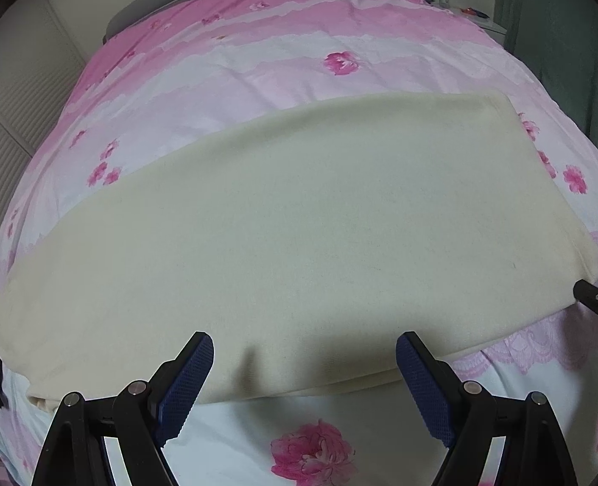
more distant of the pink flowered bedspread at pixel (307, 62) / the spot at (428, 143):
The pink flowered bedspread at pixel (307, 62).
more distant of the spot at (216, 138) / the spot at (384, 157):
The spot at (216, 138).
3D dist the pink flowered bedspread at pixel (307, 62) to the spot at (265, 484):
47 cm.
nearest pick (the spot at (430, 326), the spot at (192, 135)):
The spot at (430, 326).
